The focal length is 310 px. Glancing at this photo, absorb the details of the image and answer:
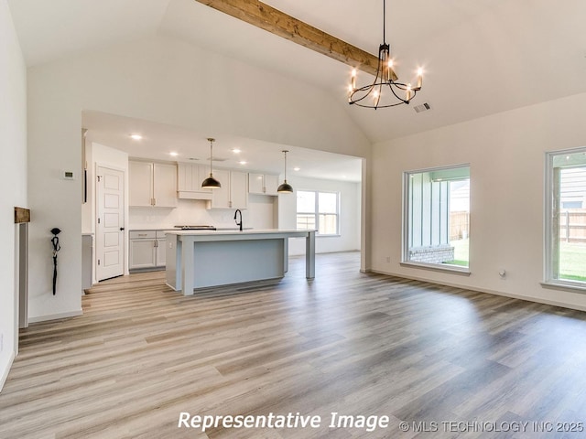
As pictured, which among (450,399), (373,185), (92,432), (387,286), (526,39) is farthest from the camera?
(373,185)

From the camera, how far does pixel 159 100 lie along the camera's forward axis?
4152 mm

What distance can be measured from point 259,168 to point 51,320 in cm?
558

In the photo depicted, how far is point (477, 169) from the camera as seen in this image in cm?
509

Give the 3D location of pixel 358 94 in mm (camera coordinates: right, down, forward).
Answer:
(1180, -2253, 5582)

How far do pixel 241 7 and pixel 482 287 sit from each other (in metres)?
5.24

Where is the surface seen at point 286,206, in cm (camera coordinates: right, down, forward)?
(-21, -40, 944)

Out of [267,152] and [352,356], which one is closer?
[352,356]

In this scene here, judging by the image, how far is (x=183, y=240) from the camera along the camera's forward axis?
455cm

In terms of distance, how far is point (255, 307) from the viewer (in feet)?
13.3

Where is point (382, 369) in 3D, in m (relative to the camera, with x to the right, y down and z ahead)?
(0.70, 1.18, 2.43)

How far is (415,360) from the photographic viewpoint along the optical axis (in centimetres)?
259

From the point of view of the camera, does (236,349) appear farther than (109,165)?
No

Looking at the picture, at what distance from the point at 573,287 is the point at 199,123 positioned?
558 centimetres

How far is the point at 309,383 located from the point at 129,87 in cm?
400

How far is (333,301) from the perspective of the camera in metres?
4.39

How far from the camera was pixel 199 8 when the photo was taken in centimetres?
362

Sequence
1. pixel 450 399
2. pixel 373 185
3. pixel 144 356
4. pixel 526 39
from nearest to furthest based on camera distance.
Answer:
pixel 450 399
pixel 144 356
pixel 526 39
pixel 373 185

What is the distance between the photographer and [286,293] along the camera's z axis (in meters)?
4.86

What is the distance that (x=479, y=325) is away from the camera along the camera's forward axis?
11.3 ft

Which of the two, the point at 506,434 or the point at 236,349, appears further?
the point at 236,349

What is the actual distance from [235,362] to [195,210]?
5.80m

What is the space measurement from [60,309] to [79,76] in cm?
273
